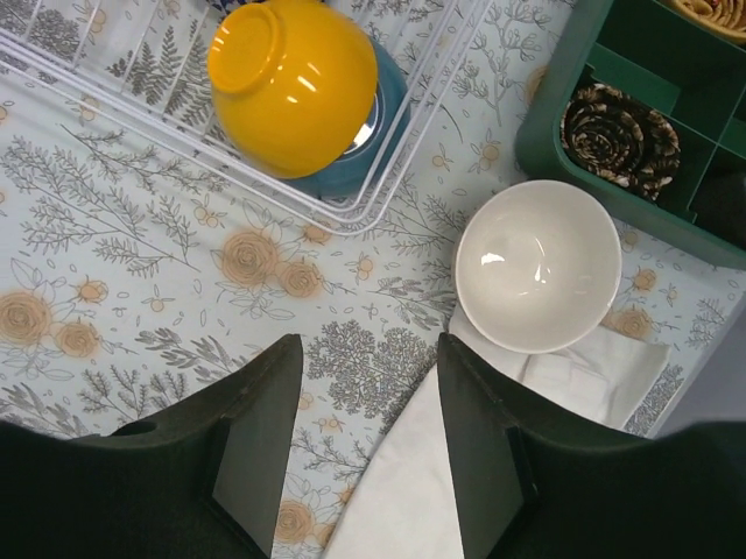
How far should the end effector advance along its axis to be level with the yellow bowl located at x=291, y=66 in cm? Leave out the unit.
16.8

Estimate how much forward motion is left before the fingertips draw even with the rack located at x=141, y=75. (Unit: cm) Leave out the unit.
23.9

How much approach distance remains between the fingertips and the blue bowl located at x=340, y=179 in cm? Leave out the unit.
16.4

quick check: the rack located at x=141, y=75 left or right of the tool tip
left

